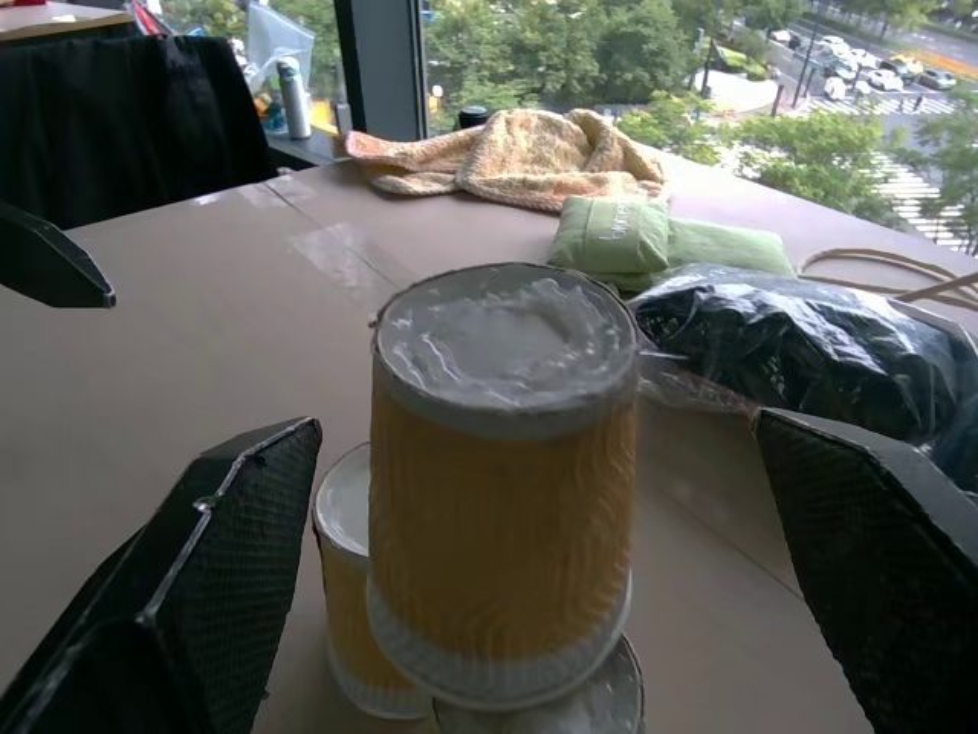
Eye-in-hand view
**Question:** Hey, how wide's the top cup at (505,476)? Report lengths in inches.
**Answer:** about 1.8in

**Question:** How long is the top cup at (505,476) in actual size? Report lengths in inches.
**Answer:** about 3.0in

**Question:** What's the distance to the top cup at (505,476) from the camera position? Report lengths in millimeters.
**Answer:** about 94mm

